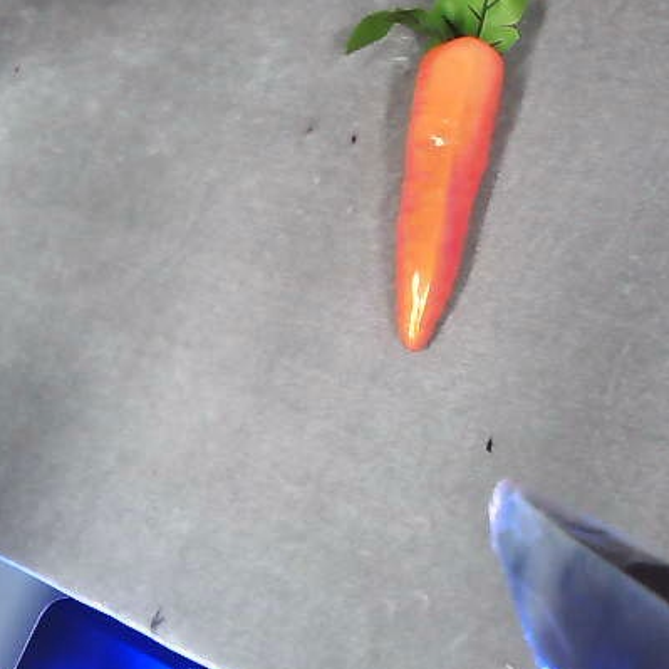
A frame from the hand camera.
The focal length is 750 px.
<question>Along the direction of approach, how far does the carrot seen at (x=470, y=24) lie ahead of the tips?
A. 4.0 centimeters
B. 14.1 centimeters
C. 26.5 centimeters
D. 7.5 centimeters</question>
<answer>C.</answer>
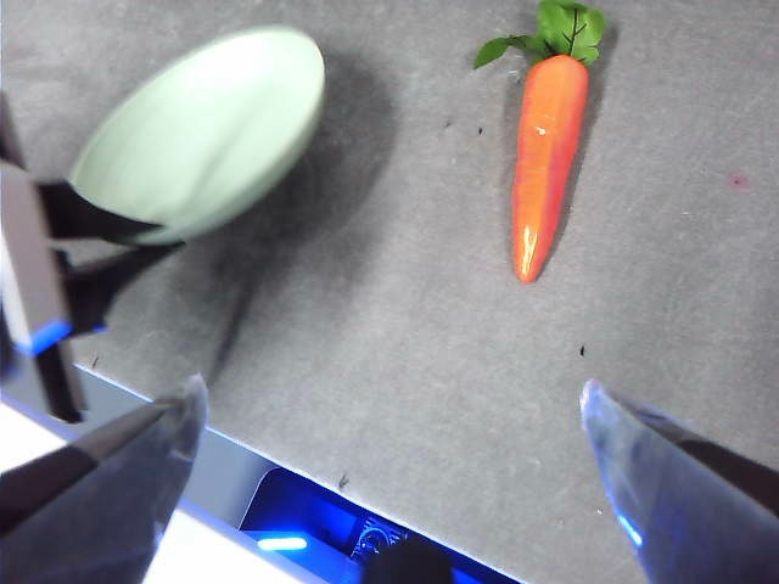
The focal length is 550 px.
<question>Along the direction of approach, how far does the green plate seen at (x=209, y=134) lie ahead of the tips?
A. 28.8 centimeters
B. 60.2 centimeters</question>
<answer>A.</answer>
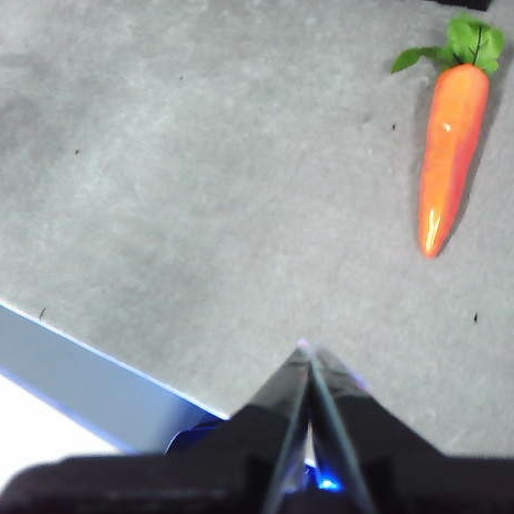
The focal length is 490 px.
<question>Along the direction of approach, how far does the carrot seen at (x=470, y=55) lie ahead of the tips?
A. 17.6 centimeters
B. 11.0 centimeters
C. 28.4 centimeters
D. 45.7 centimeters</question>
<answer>C.</answer>
